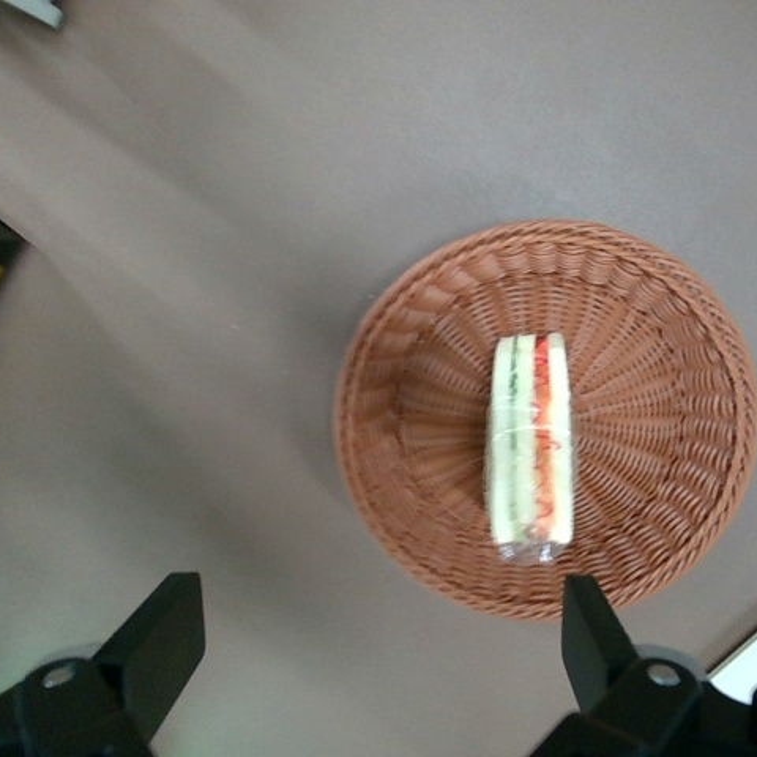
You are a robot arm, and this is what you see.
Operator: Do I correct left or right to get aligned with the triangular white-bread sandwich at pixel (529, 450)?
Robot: Confirmed: right.
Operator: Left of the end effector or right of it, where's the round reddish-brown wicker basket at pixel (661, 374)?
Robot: The answer is right.
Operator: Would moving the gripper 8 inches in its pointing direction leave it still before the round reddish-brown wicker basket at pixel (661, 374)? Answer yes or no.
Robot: Yes
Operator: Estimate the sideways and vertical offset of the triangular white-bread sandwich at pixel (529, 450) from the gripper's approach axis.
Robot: Move 0.074 metres to the right and 0.025 metres down.
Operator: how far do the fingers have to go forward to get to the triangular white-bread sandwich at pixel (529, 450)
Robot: 0.224 metres along the approach axis.
